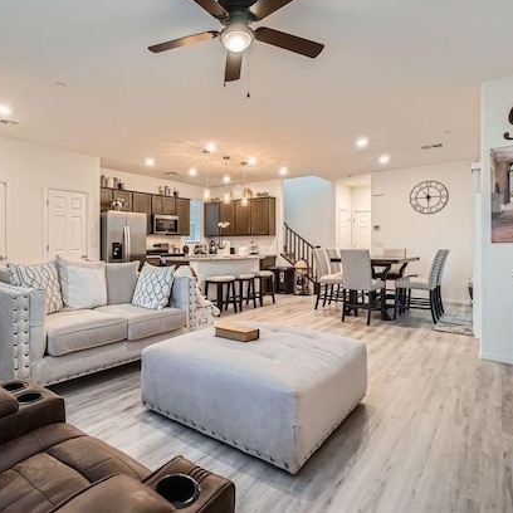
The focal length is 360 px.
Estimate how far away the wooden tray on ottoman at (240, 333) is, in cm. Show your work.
Edges: (214, 329), (259, 336)
Real span ≈ 31.3 cm
Apparent span = √((259 − 214)² + (336 − 329)²) = 46 px
Depth = focal length × real span ÷ apparent span = 360 × 31.3 ÷ 46 = 245.0 cm
